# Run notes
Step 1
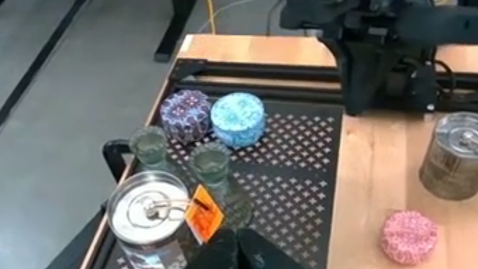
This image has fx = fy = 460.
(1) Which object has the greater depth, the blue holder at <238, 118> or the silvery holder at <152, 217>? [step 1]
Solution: The blue holder
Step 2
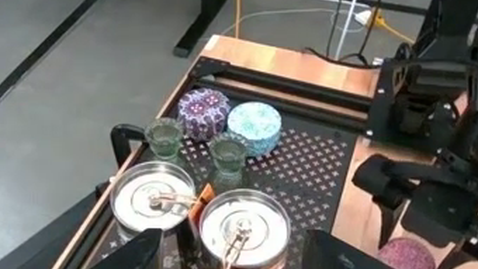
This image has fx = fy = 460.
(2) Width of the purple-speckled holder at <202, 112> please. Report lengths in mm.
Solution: 60 mm
